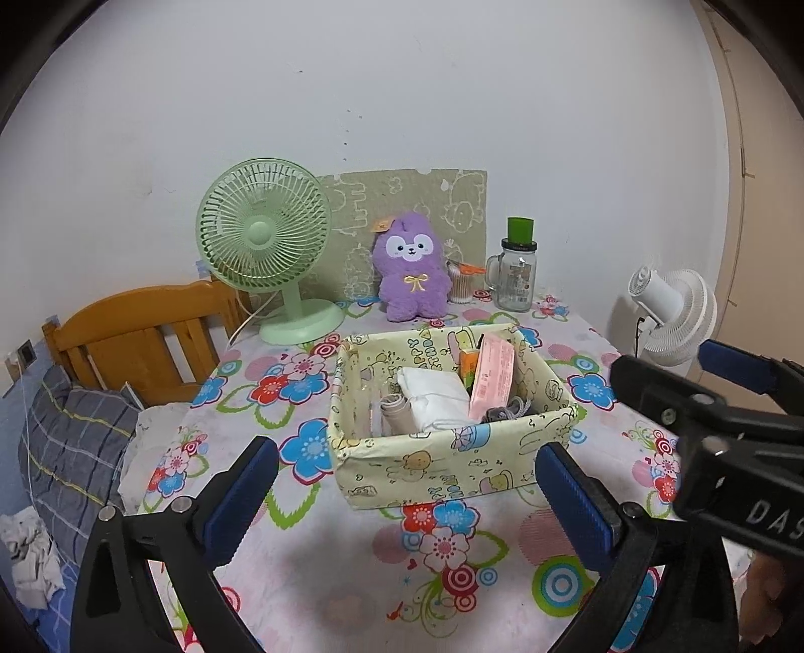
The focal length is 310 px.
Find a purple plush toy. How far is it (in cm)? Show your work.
Pixel: (408, 259)
Opposite edges: (379, 273), (443, 261)
Size in the image = sqrt((443 - 379)^2 + (273 - 261)^2) = 65 px
Physical size ≈ 12.4 cm
Distance = focal length * physical size / size in the image = 310 * 12.4 / 65 = 59.1 cm
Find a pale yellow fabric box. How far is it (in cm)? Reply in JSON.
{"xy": [420, 468], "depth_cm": 21.7}
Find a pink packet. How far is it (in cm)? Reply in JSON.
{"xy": [495, 365], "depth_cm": 30.6}
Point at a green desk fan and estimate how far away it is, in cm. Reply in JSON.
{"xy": [264, 216], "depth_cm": 37.8}
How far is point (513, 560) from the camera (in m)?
0.200
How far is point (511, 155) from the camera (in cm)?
56.1
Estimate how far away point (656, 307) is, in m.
0.599
